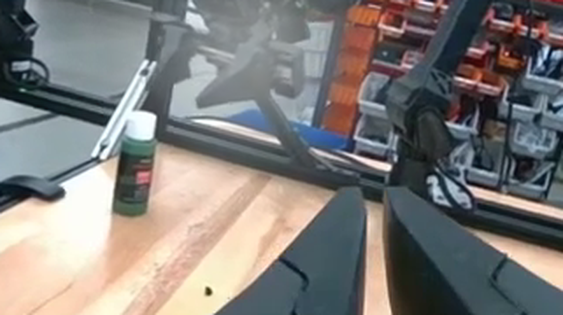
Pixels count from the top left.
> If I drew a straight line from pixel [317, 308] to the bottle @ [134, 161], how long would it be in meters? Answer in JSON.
{"result_m": 0.51}
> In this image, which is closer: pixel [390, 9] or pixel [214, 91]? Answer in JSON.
{"result": "pixel [214, 91]"}
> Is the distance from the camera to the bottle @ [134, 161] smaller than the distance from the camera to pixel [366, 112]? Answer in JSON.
{"result": true}
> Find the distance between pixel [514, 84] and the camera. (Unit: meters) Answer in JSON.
{"result_m": 2.10}
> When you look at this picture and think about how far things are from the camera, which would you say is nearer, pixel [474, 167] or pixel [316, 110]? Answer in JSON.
{"result": "pixel [474, 167]"}
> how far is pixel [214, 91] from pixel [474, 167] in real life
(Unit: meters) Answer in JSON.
{"result_m": 1.90}
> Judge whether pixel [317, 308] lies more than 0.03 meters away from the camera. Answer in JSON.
{"result": true}
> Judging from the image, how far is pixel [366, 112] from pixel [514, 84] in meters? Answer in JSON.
{"result_m": 0.59}
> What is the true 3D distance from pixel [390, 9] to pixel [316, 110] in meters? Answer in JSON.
{"result_m": 0.69}
